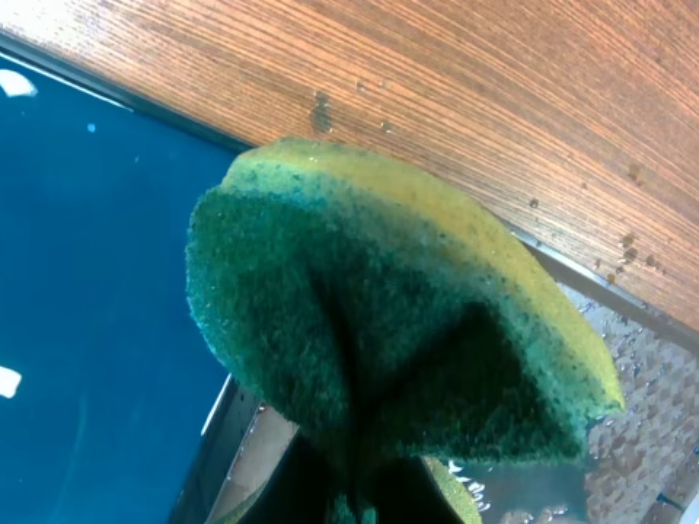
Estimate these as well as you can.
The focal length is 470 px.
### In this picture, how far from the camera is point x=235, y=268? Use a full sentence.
Relative to the camera, point x=235, y=268 sits at a depth of 8.2 centimeters.

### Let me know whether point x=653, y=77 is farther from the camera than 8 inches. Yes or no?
yes

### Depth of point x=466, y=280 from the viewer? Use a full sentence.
Seen from the camera, point x=466, y=280 lies at a depth of 7.1 centimeters.

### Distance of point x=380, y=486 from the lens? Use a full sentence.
In this image, the depth of point x=380, y=486 is roughly 6.8 centimeters.

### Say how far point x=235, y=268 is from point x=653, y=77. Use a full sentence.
Measured in 3D, the distance from point x=235, y=268 to point x=653, y=77 is 30.2 centimeters.

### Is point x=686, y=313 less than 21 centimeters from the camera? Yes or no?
no

